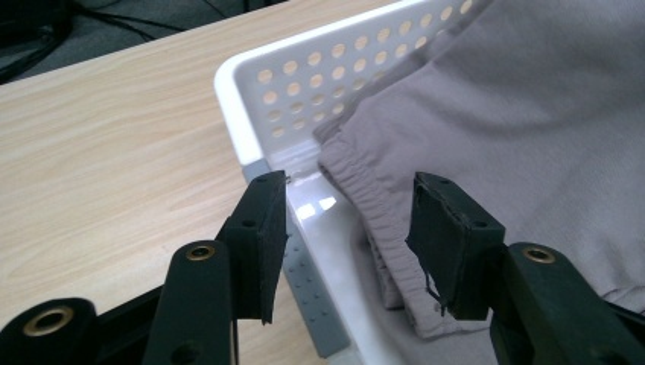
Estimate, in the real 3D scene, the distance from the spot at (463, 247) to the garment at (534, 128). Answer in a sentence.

I'd say 0.166 m.

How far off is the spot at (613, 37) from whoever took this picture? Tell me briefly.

About 0.162 m.

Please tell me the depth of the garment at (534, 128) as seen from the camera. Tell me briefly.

Somewhere near 0.201 m.

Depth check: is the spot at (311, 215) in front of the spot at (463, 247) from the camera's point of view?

Nope

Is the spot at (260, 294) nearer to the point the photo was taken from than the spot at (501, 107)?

Yep

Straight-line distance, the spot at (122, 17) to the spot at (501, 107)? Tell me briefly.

approx 1.563 m

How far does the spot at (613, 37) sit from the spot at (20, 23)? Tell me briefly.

Approximately 1.730 m.

